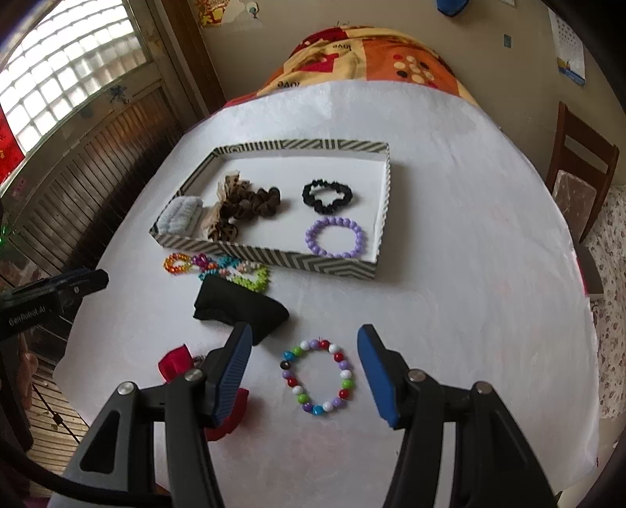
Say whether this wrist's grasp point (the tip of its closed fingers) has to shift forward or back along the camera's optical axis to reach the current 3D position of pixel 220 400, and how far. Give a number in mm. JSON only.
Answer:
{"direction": "back", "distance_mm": 61}

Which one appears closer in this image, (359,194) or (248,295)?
(248,295)

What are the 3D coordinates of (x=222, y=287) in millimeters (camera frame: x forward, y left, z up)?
(234, 82, -22)

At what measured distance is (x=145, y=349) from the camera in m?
0.247

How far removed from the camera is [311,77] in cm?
43.4

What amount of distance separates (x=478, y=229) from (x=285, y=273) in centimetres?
25.7

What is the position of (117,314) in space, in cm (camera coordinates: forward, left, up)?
(28.6, 28.8, -7.5)

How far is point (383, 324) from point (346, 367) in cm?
5.4

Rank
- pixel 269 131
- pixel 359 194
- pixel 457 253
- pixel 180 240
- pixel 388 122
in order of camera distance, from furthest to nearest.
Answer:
pixel 269 131, pixel 388 122, pixel 359 194, pixel 180 240, pixel 457 253

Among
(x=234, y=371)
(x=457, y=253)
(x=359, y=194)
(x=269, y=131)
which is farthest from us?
(x=269, y=131)

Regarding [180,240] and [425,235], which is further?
[180,240]

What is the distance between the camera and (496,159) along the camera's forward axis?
1.002 ft

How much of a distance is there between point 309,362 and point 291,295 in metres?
0.074

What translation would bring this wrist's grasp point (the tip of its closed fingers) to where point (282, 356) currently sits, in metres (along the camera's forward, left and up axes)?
(0.091, 0.021, -0.050)

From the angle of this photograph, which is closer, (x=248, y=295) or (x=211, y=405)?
(x=211, y=405)

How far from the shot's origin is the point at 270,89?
45.0 centimetres

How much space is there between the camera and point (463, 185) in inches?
11.59

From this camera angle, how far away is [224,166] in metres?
0.424

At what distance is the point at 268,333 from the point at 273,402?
67 millimetres

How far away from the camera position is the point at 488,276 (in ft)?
0.712

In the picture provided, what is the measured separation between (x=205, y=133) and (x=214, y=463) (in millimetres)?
629

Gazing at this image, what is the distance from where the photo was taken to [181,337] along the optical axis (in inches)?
9.78

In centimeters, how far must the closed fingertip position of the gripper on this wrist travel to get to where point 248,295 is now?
11.1

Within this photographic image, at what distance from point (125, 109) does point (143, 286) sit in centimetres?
52.6

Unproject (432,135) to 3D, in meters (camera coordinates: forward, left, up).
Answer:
(0.347, -0.238, 0.242)

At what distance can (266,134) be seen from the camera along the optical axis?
0.420m

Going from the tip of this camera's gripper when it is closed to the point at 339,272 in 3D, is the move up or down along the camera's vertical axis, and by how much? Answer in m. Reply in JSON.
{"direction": "up", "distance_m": 0.031}
